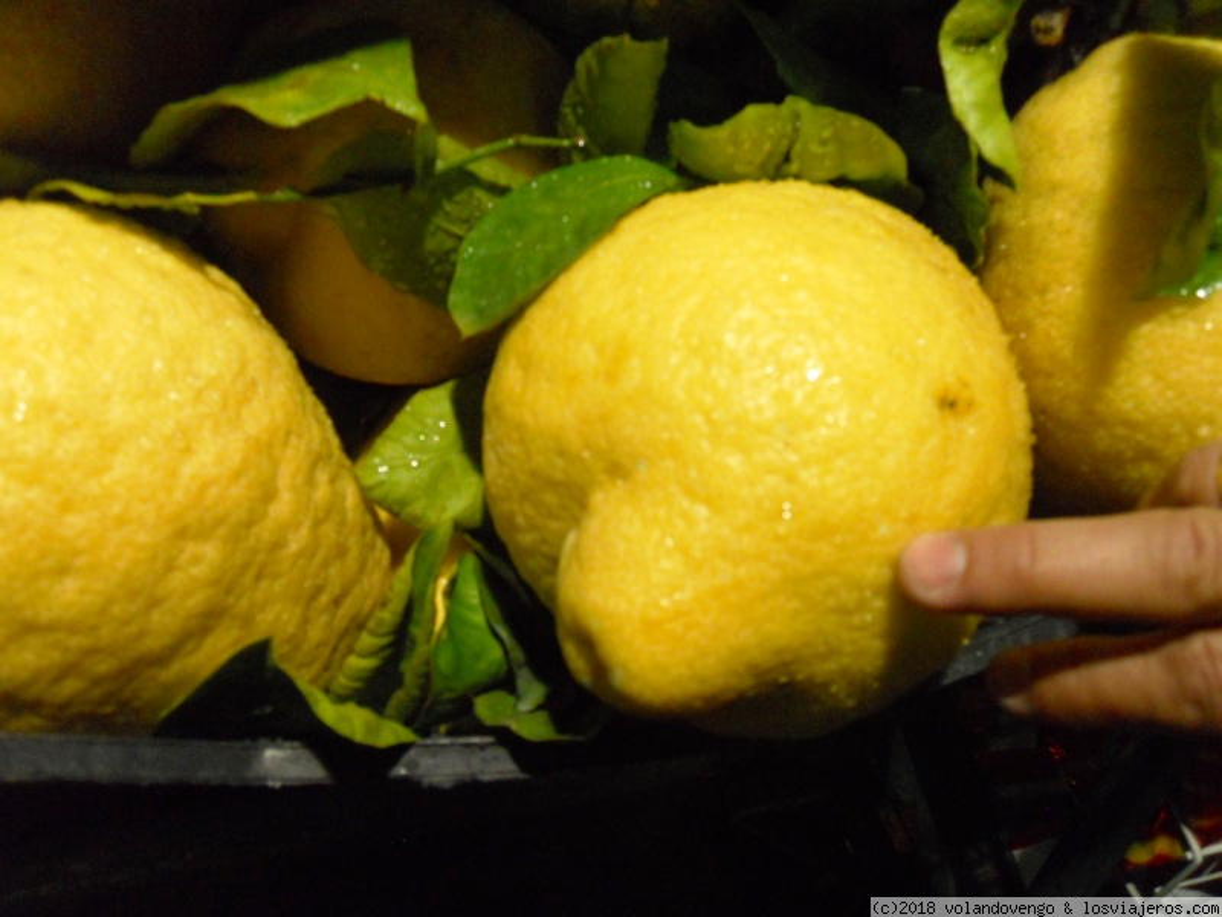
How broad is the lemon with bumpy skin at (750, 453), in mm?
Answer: 102 millimeters
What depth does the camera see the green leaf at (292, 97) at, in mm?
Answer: 308 millimeters
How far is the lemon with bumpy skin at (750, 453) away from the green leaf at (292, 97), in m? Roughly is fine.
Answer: 0.12 meters
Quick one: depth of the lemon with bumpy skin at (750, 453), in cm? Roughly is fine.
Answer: 27 centimeters
